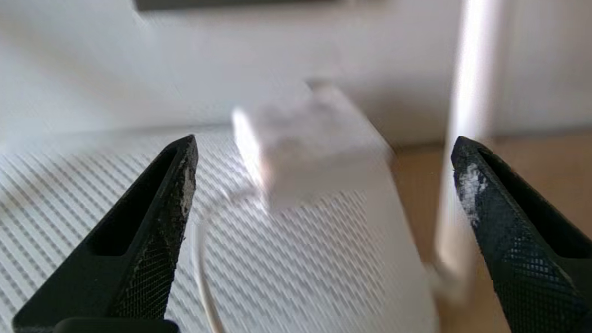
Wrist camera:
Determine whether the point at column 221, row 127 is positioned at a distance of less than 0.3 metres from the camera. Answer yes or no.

Yes

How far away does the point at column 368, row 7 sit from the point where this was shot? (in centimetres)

Approx. 20.3 centimetres

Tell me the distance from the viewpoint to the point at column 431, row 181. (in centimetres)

Approx. 25.2 centimetres

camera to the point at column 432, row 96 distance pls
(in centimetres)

Approx. 26.6 centimetres

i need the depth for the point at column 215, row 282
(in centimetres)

Approx. 17.0 centimetres

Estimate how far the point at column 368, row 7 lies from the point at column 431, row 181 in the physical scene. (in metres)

Approx. 0.123 metres

